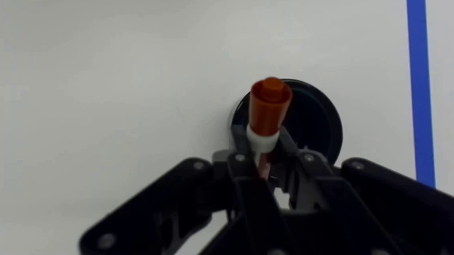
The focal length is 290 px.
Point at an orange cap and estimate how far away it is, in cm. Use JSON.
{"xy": [271, 92], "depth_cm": 12.7}
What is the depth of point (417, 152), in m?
0.36
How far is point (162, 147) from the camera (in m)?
0.36
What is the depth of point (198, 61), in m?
0.36
